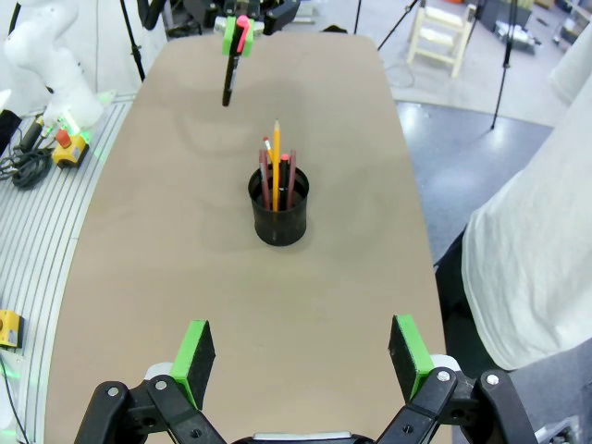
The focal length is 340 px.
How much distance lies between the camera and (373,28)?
8.664 ft

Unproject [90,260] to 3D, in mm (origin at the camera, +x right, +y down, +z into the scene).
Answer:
(-348, 48, 491)

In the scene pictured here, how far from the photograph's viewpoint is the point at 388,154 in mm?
612

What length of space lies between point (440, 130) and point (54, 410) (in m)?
2.325

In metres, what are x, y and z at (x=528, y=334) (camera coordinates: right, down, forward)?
(0.384, 0.170, 0.446)

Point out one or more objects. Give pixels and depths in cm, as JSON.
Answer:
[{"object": "orange-yellow pencil", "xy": [276, 160], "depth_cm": 45.1}]

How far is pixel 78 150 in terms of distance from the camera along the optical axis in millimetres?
743

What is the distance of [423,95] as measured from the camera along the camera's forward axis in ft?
7.201

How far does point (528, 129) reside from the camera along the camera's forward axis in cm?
212.1

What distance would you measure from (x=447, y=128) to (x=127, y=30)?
196.4 cm

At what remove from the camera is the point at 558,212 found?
0.363m

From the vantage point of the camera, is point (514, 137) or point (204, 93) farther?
point (514, 137)

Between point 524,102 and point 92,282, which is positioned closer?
point 92,282

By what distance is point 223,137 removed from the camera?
625 millimetres

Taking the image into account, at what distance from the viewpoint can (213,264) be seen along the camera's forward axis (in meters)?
0.496

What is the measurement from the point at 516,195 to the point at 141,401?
558 mm

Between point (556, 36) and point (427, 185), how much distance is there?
4.335 metres

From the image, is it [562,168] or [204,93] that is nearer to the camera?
[562,168]
